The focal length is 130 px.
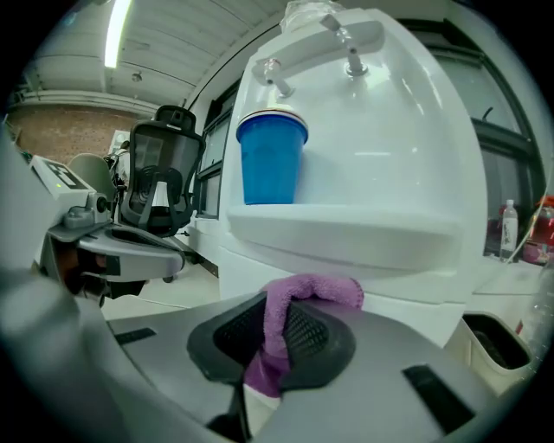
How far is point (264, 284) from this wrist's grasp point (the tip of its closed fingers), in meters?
0.031

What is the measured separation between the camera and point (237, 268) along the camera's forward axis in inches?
6.45

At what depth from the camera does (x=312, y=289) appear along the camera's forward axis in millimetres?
84

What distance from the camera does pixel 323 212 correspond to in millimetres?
66

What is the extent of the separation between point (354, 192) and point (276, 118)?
0.092 meters

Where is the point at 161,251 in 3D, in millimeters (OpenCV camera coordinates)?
(-114, 24, 103)

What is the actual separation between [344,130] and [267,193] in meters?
0.107

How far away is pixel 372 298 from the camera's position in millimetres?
75

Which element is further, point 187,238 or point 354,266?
point 187,238

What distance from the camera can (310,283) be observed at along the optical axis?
0.278 ft

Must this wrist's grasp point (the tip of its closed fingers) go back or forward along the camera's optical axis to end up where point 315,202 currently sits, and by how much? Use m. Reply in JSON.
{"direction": "forward", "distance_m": 0.025}

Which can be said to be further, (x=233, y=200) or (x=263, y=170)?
(x=233, y=200)

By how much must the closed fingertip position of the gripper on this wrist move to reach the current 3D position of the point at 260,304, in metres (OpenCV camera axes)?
(-0.006, 0.006, -0.016)

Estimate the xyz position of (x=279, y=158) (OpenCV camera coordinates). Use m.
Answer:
(0.001, -0.055, 0.099)

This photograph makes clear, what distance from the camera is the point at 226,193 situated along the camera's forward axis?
180 mm

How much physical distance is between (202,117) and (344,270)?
278.1 centimetres

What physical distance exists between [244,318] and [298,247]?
60 mm

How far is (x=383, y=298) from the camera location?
0.071m

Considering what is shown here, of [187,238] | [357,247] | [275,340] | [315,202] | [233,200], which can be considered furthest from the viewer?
[187,238]

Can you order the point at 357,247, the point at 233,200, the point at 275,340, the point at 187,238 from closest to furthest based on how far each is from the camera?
1. the point at 357,247
2. the point at 275,340
3. the point at 233,200
4. the point at 187,238

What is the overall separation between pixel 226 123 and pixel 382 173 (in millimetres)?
2040

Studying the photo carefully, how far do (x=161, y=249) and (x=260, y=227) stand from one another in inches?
4.22

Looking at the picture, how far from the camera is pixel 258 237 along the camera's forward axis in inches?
4.64

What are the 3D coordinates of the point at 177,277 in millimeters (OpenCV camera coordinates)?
(-695, 350, 743)

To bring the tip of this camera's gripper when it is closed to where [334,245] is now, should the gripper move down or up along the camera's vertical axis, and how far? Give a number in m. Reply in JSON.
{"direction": "up", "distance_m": 0.042}

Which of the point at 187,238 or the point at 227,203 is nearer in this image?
the point at 227,203

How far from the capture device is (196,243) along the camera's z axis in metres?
1.066
